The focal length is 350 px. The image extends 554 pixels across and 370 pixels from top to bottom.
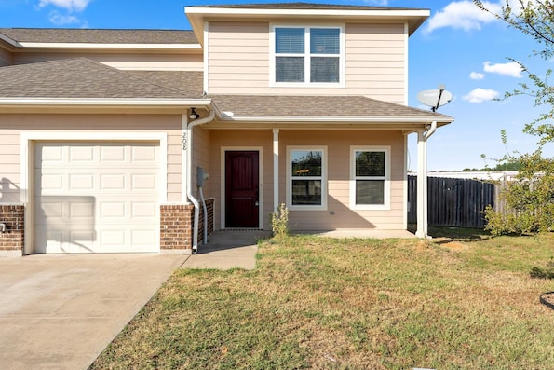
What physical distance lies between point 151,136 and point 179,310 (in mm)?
3822

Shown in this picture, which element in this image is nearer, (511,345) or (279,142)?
(511,345)

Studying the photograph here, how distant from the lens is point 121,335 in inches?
128

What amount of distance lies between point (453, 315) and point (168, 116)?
5574 mm

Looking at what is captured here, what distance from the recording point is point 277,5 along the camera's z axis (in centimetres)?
924

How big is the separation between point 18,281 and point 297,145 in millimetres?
6424

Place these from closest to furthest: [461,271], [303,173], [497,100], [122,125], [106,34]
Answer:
[497,100]
[461,271]
[122,125]
[303,173]
[106,34]

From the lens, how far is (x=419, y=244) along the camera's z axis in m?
7.14

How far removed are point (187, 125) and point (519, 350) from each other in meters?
5.78

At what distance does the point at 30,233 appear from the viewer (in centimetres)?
663

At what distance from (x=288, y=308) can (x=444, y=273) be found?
113 inches

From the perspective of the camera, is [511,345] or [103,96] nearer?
[511,345]

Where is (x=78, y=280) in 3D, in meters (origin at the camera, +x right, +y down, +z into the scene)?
(-2.87, 1.37, 5.09)

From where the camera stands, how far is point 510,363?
8.95 feet

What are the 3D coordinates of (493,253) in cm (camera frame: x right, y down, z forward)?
(431, 135, 683)

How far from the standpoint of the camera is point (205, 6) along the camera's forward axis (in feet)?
29.2

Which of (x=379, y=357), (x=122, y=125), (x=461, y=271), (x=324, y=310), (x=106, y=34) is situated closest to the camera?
(x=379, y=357)

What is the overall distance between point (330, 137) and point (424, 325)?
632 centimetres

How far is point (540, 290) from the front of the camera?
457 centimetres

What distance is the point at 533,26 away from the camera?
4231 millimetres

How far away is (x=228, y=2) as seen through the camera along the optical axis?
963cm

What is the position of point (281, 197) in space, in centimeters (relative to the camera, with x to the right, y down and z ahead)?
(13, 32, 922)

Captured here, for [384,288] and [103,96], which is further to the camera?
[103,96]
